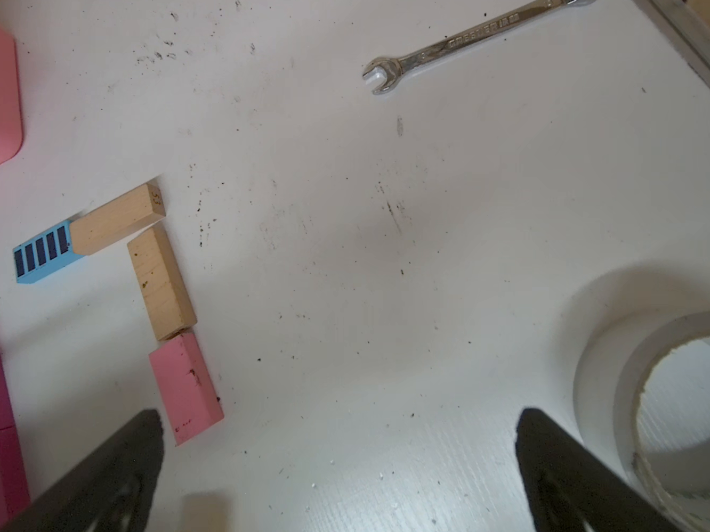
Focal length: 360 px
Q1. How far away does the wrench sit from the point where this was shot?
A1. Around 0.270 m

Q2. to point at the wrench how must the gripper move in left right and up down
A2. Right by 0.113 m, up by 0.095 m

